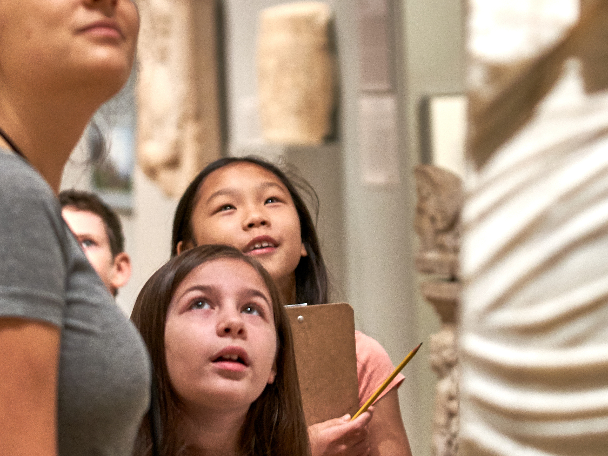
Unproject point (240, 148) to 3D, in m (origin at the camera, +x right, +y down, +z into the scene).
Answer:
(-0.35, -0.44, 7.10)

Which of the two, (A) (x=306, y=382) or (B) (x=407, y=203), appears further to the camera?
(B) (x=407, y=203)

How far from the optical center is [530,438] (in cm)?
163

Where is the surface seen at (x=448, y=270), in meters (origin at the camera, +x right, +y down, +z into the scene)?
(0.62, 0.18, 5.54)

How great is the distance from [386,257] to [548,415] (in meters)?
4.76

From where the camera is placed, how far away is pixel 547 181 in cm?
161

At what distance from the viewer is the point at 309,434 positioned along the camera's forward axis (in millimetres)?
2508

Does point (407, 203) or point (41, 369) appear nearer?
point (41, 369)

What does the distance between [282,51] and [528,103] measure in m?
4.97

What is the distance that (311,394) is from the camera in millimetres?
2559

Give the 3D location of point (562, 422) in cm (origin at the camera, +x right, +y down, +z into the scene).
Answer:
(32, 24, 161)

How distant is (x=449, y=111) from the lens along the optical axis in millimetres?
6062

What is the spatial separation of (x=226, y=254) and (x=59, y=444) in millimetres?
775

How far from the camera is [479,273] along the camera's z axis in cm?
165

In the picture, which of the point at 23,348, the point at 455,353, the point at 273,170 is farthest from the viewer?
the point at 455,353

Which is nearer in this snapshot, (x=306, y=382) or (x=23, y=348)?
(x=23, y=348)

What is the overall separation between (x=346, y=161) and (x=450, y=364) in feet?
4.79

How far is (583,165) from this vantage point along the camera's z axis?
160 centimetres

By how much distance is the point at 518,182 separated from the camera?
5.34ft

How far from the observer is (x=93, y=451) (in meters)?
1.63

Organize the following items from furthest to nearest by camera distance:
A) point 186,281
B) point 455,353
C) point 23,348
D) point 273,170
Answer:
point 455,353
point 273,170
point 186,281
point 23,348

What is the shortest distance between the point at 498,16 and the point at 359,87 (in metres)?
4.91

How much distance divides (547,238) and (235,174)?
1.39 metres
